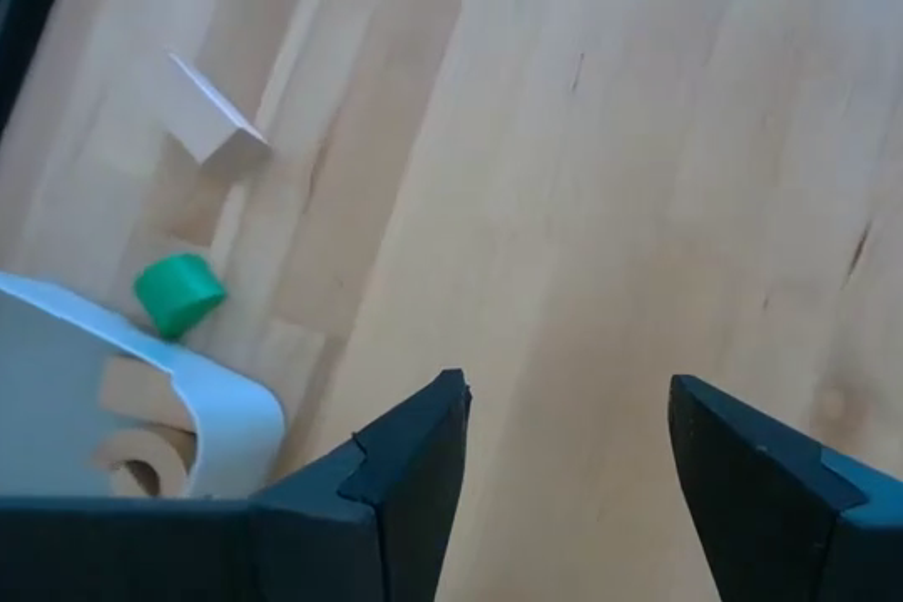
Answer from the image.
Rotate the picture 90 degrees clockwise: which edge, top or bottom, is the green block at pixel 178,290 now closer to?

Top.

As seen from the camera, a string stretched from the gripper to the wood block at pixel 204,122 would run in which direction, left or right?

Left.

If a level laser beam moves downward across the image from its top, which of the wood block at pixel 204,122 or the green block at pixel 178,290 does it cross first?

The wood block.

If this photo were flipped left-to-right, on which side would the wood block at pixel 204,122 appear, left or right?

Right.

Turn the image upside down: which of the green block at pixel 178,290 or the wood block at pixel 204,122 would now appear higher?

The green block.

